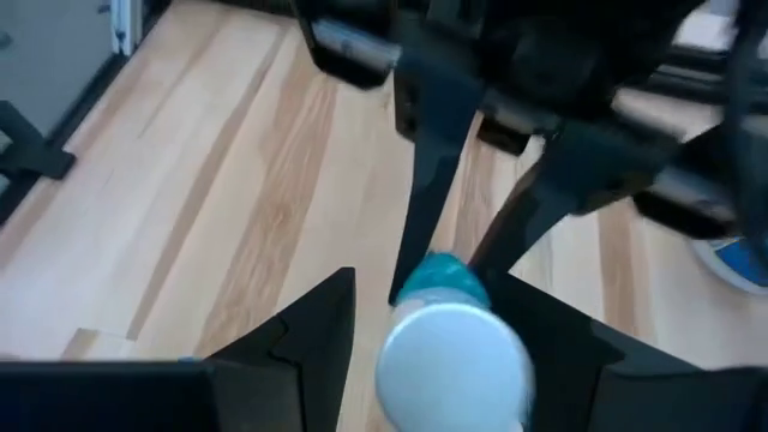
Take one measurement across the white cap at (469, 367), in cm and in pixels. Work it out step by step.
True size ≈ 2.3 cm
Edge pixels: (377, 367), (531, 367)
Size in pixels = 531 − 377 = 154 px
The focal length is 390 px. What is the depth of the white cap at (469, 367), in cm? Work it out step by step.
Depth = focal length × true size ÷ size in pixels = 390 × 2.3 ÷ 154 = 5.8 cm
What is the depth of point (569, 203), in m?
0.122
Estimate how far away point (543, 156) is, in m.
0.125
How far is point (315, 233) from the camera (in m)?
0.335
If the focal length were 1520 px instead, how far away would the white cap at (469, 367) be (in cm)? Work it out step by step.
Depth = focal length × true size ÷ size in pixels = 1520 × 2.3 ÷ 154 = 22.7 cm
